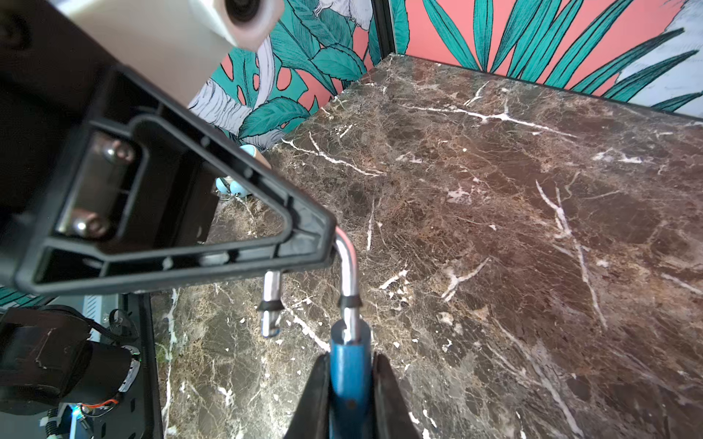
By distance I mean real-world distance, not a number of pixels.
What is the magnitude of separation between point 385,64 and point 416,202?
418mm

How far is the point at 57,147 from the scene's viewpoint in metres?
0.067

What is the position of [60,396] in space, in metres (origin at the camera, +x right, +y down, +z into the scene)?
(-0.310, 0.169, 0.263)

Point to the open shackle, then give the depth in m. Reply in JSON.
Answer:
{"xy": [348, 266], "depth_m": 0.077}

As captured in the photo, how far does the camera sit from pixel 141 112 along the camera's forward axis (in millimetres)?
76

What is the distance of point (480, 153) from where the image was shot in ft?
1.203

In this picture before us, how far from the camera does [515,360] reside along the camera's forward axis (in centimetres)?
22.7

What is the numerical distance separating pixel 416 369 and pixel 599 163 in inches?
12.69

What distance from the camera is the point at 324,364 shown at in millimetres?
80

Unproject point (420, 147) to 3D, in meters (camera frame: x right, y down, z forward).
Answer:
(0.121, -0.126, 0.412)

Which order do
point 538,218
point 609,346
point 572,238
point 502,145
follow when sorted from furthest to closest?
1. point 502,145
2. point 538,218
3. point 572,238
4. point 609,346

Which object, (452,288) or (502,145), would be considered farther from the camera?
(502,145)

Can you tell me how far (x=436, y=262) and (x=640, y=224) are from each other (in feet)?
0.671

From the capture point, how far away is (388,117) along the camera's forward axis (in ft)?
1.582

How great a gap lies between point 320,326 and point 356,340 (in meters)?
0.245

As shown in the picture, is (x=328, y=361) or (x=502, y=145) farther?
(x=502, y=145)

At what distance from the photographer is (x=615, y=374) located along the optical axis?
202mm

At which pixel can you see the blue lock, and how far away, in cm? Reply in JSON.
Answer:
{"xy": [348, 383], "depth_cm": 7.1}

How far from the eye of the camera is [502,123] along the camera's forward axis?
15.13 inches
